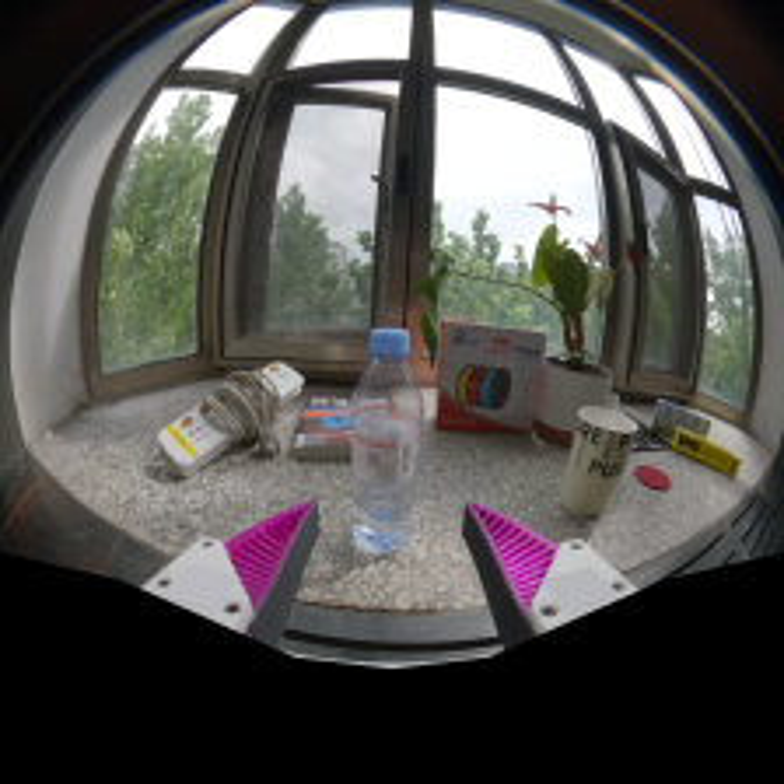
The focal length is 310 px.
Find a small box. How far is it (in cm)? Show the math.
Location: (488, 376)
Endpoints: (486, 429), (494, 327)
Span in pixels = √((494 - 486)² + (429 - 327)²) = 102 px
Actual span ≈ 19.9 cm
Depth = focal length · actual span / span in pixels = 310 · 19.9 / 102 = 60.5 cm
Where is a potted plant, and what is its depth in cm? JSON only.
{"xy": [568, 281], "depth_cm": 47.0}
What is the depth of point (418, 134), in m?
0.615
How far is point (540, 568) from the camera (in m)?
0.085
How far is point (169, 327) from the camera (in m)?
0.741
